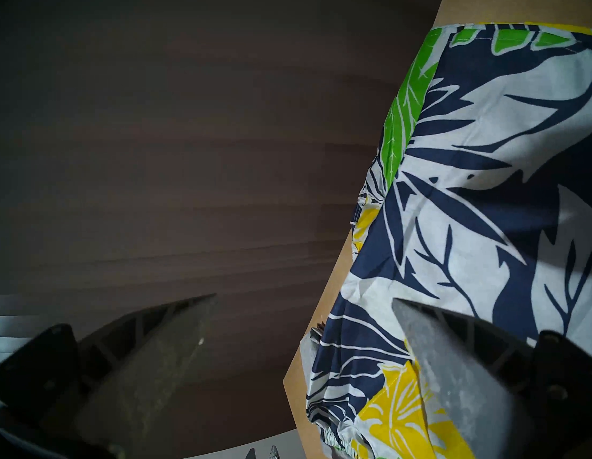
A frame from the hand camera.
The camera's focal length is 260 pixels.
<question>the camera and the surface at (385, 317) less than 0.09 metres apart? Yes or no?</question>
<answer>no</answer>
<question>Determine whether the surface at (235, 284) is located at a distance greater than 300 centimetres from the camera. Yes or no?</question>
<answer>no</answer>
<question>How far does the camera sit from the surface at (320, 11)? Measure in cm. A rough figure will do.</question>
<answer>I'd say 57 centimetres.</answer>
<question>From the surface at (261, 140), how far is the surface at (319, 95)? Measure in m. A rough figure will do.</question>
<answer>Roughly 0.22 metres in a straight line.</answer>
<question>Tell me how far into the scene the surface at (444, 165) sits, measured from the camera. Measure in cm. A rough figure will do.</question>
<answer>16 centimetres, roughly.</answer>
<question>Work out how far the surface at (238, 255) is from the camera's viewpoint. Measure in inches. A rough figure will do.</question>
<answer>Estimated at 44 inches.</answer>
